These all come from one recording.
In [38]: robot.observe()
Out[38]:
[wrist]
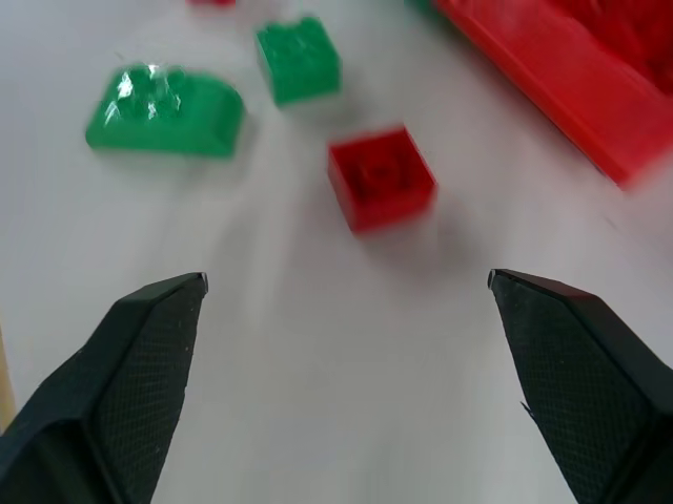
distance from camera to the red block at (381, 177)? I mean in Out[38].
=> 159 mm
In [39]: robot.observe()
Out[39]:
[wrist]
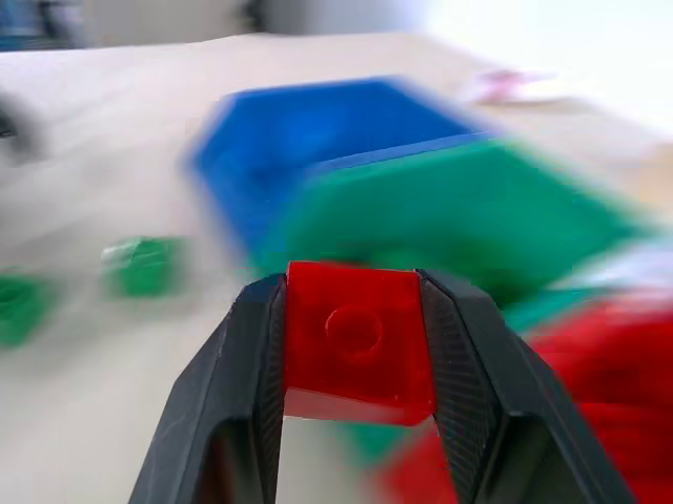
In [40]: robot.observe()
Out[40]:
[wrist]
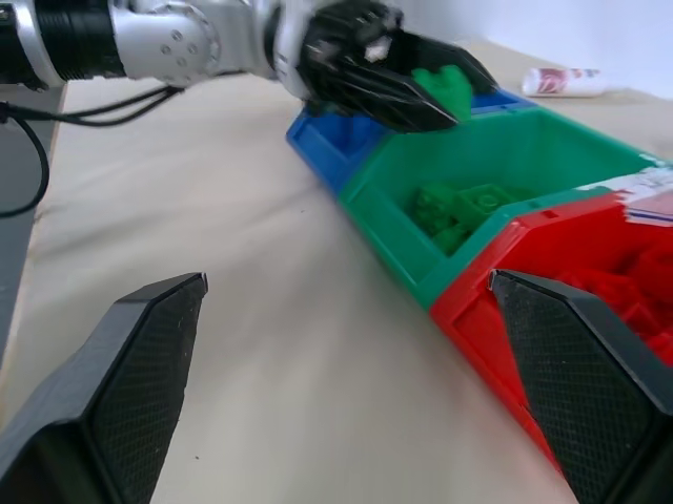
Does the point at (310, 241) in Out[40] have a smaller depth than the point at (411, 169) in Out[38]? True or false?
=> false
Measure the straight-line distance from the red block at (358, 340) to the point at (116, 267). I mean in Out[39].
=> 213 mm
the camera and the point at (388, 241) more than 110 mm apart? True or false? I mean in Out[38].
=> true
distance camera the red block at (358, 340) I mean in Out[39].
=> 89 mm
